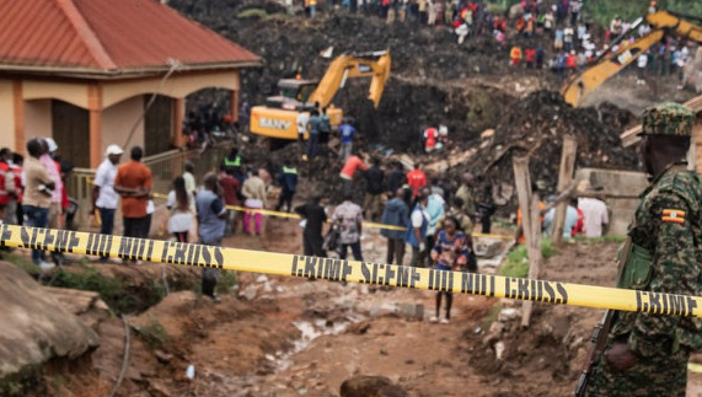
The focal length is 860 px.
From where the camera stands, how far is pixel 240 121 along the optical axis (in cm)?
3201

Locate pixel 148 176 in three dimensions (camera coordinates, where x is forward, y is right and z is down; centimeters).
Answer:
(1205, -284, -31)

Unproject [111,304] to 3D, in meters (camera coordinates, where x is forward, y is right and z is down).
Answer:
(10.35, -2.90, 1.28)

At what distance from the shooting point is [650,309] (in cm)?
328

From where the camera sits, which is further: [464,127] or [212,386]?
[464,127]

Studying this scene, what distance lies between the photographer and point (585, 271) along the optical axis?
11.6 metres

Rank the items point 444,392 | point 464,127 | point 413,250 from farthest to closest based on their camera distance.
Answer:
point 464,127
point 413,250
point 444,392

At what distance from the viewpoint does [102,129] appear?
1756 cm

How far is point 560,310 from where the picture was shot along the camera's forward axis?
915cm

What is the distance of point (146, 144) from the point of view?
19.8 m

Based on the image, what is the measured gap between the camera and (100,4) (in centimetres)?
1830

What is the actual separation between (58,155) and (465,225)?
28.6 ft

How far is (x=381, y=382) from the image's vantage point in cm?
605

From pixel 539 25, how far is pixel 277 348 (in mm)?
37553

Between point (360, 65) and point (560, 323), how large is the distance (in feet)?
65.4

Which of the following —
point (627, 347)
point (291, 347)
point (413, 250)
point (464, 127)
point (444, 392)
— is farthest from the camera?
point (464, 127)

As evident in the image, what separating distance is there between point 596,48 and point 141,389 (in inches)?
1507

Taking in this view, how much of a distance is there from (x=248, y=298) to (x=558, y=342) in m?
6.22

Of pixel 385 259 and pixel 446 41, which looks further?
pixel 446 41

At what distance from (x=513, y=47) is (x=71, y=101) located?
30.1 metres

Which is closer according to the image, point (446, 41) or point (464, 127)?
point (464, 127)

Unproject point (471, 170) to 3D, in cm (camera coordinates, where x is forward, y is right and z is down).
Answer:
(2450, 344, -80)

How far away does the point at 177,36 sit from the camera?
65.3 feet
